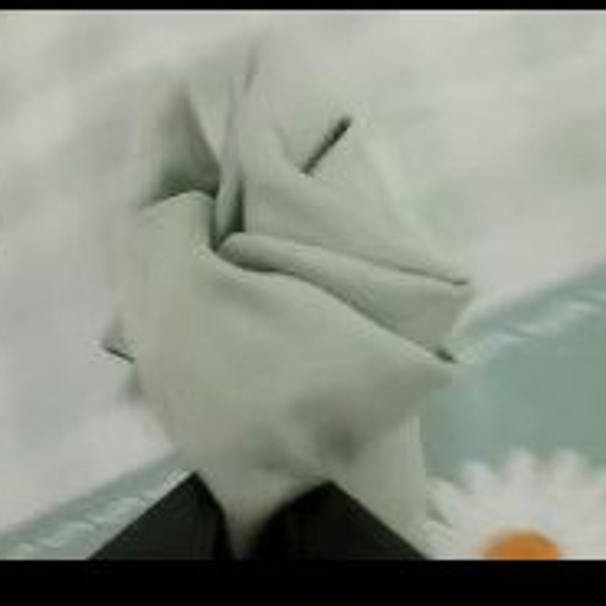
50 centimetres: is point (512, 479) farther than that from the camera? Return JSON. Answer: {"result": false}
